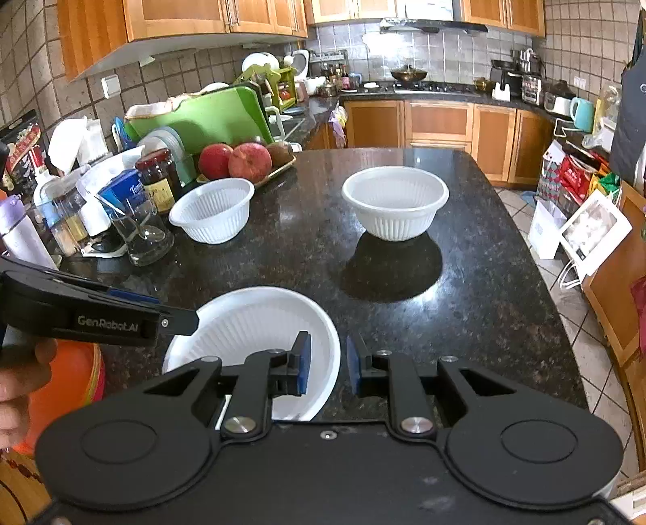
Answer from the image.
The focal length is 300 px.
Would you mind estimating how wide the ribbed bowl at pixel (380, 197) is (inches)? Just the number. 4.2
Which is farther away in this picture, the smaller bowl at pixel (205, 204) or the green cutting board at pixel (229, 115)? green cutting board
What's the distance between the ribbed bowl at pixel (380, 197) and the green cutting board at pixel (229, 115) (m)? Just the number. 0.455
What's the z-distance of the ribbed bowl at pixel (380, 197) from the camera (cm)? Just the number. 40.3
